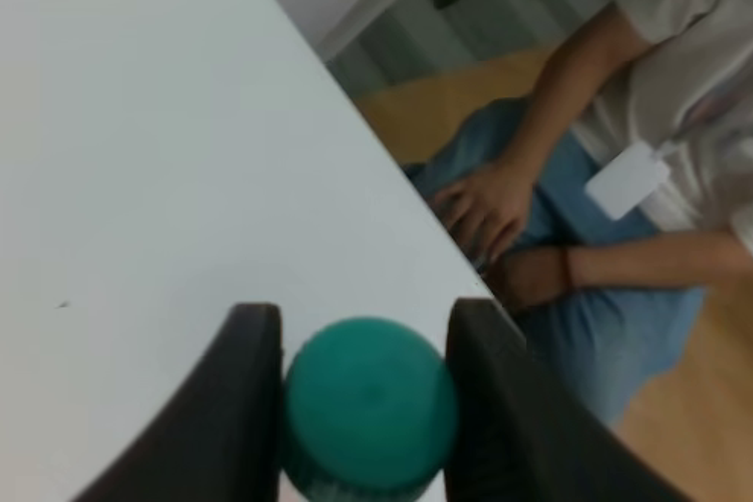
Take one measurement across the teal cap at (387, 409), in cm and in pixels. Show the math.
Real size ≈ 1.9 cm
Edges: (285, 409), (457, 409)
Apparent size = 457 − 285 = 172 px
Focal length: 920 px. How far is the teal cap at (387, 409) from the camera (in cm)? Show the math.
Depth = focal length × real size / apparent size = 920 × 1.9 / 172 = 10.2 cm
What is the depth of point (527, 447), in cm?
8.5
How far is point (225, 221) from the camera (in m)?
0.583
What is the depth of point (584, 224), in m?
1.194
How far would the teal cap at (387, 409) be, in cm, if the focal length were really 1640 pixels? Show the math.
Depth = focal length × real size / apparent size = 1640 × 1.9 / 172 = 18.1 cm
